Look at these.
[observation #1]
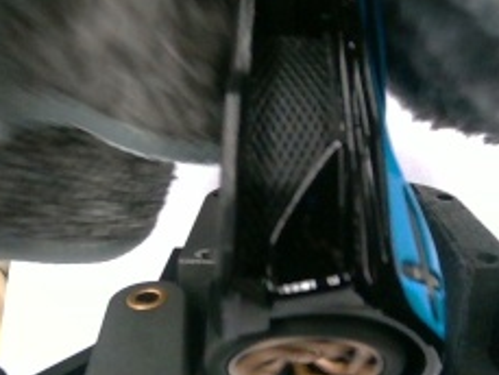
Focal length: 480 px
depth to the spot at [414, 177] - 22 centimetres
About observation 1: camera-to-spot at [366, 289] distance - 6 centimetres
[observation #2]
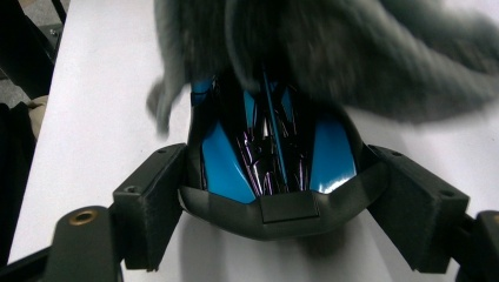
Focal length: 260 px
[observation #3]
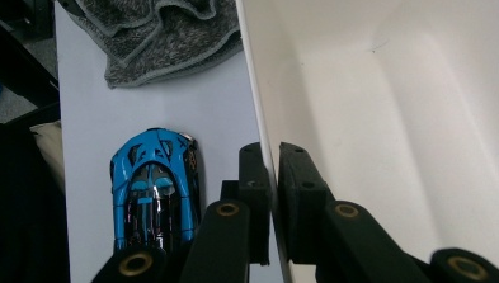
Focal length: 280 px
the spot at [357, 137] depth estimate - 23 centimetres
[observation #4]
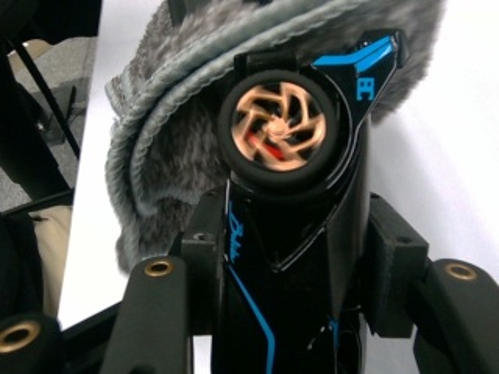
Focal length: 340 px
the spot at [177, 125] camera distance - 11 centimetres
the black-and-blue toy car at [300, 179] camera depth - 7 centimetres
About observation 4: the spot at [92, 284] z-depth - 17 centimetres
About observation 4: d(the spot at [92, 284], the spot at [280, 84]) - 15 centimetres
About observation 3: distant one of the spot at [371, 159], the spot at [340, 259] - The spot at [371, 159]
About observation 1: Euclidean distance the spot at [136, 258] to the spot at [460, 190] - 15 centimetres
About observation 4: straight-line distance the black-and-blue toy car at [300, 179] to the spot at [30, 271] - 29 centimetres
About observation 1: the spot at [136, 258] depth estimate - 21 centimetres
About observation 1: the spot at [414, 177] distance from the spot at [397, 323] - 16 centimetres
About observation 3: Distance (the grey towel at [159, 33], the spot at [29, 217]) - 24 centimetres
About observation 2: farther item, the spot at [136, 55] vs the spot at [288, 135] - The spot at [136, 55]
